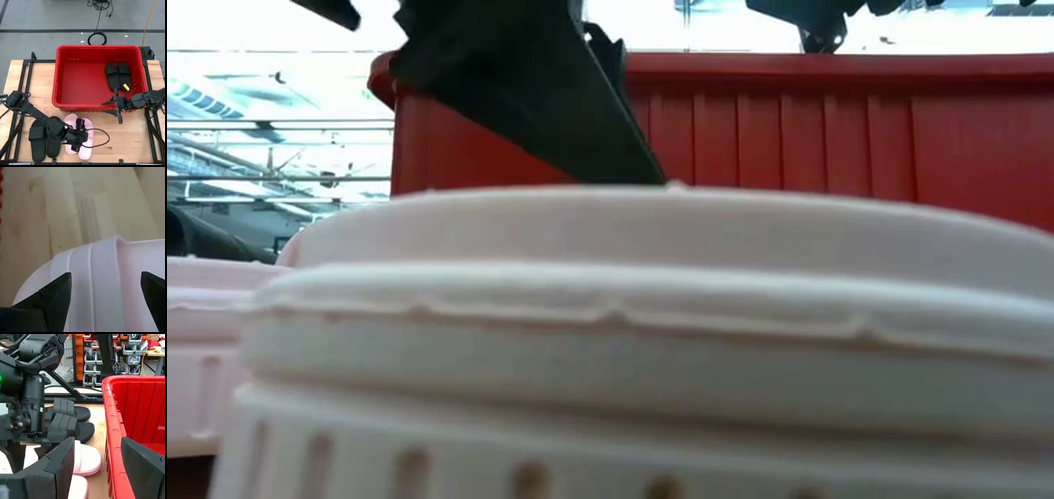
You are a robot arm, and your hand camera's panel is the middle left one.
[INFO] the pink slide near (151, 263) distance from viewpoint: 148 mm
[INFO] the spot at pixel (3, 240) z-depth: 233 mm
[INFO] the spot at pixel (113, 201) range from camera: 199 mm
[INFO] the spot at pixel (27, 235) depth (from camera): 224 mm
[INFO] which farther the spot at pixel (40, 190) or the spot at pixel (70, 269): the spot at pixel (40, 190)
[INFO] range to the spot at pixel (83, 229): 199 mm
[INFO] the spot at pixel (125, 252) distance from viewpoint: 161 mm
